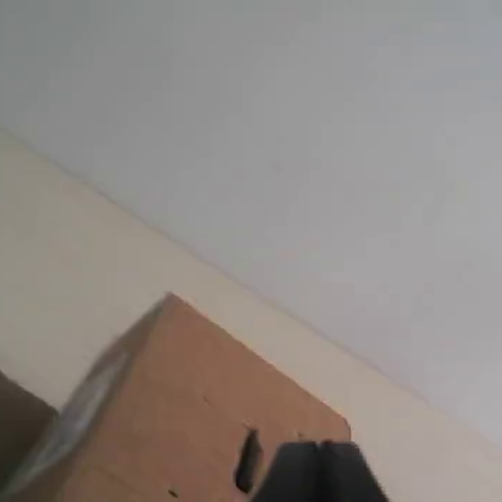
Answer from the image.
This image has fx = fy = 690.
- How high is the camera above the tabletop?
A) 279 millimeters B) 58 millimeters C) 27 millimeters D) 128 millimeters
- A) 279 millimeters
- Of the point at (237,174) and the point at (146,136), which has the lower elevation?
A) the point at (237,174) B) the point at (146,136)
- B) the point at (146,136)
